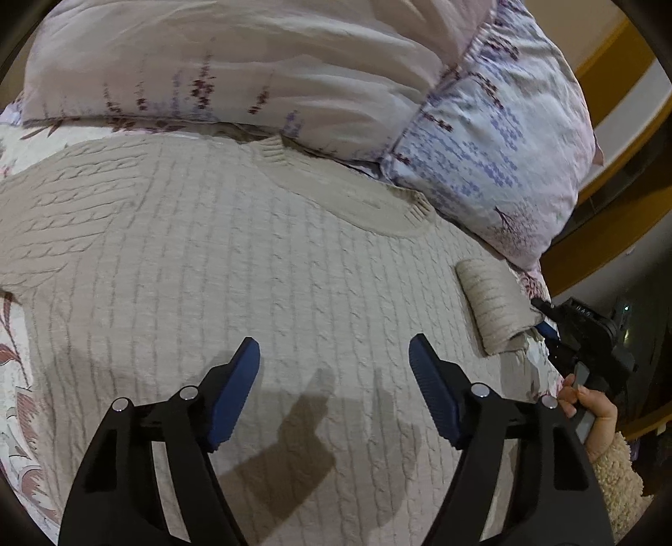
### From the camera's point of view, is point (240, 154) or point (363, 151) farther away?
Point (363, 151).

### For point (399, 331) and point (464, 403), whose distance to the camera is larger?
Point (399, 331).

### Of point (402, 173) and point (367, 348), which one is farther from the camera?
Point (402, 173).

### How far would I have to move to get from point (414, 114) to point (367, 348) in a straight line? Round it. Don't use digits.
Twenty-seven centimetres.

### How much distance separates the camera from point (414, 114)? Round it. Don't use digits.
Twenty-six centimetres.

### need distance point (240, 154) to point (363, 151)
Round it. Don't use digits.
Fourteen centimetres.

